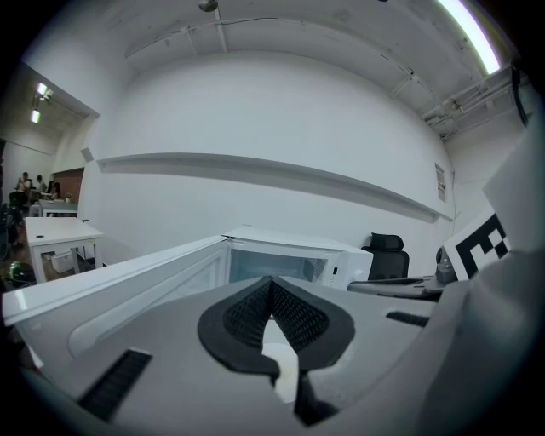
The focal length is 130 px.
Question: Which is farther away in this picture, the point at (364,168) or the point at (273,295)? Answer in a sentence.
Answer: The point at (364,168) is the more distant one.

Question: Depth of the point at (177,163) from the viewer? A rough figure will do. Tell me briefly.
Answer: Approximately 100 centimeters.

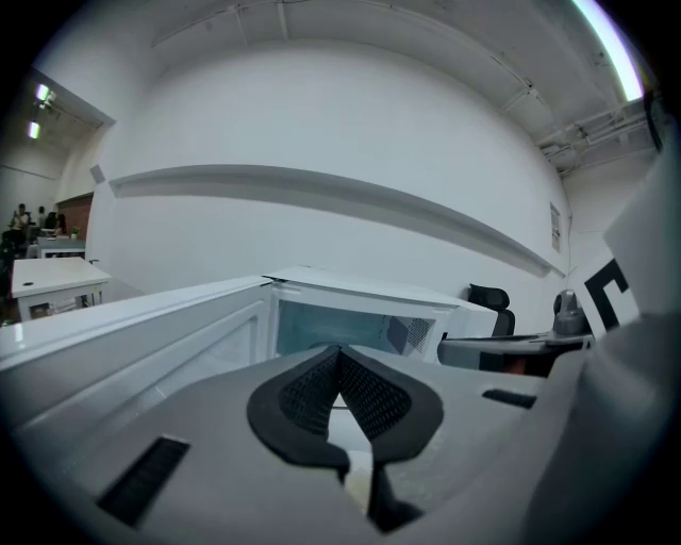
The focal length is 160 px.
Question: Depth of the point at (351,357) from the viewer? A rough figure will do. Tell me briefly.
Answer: Approximately 9 centimeters.

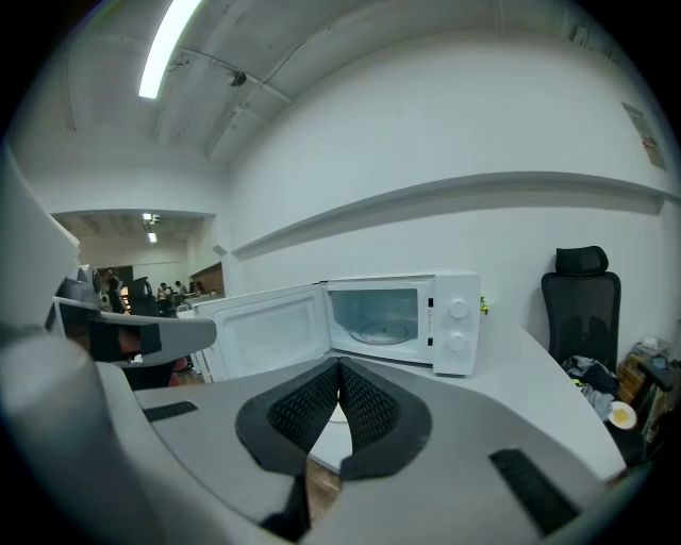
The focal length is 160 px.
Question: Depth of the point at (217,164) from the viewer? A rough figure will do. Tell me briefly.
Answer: Approximately 203 centimeters.

